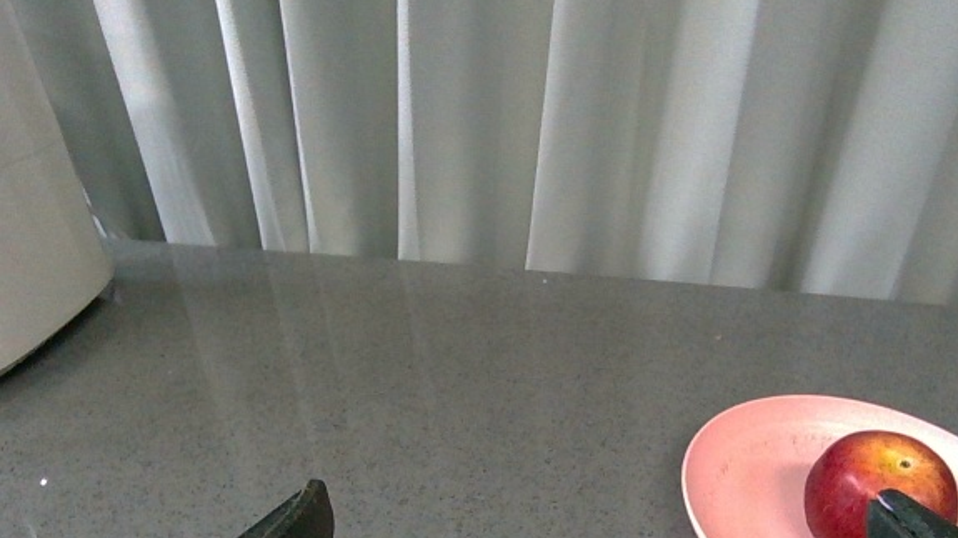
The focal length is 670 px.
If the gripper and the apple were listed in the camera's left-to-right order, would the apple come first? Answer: no
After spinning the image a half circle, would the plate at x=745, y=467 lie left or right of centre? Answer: left
